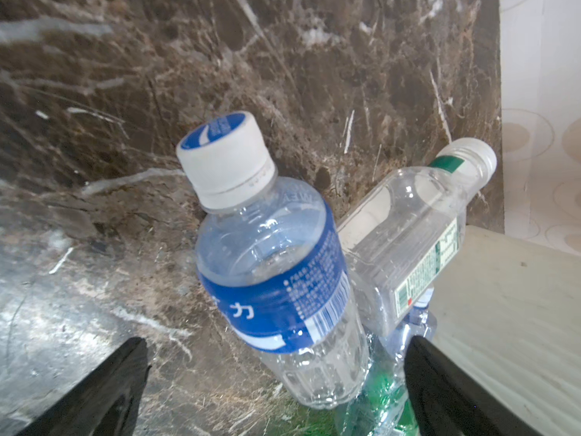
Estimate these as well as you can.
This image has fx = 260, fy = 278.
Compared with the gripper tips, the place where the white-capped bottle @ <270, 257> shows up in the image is higher.
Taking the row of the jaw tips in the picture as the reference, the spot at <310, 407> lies below it.
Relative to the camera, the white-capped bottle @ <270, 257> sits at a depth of 9 cm.
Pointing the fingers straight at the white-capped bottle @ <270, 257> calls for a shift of 0 cm left and 3 cm up.
